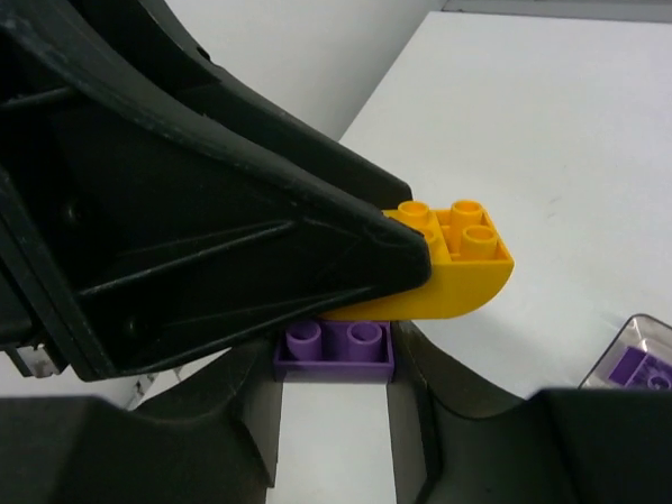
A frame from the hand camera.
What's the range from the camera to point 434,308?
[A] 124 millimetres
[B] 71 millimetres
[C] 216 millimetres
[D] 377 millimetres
A
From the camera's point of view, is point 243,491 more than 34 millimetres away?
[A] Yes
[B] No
A
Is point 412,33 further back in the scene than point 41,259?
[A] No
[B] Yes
B
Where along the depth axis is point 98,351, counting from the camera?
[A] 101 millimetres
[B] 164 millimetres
A
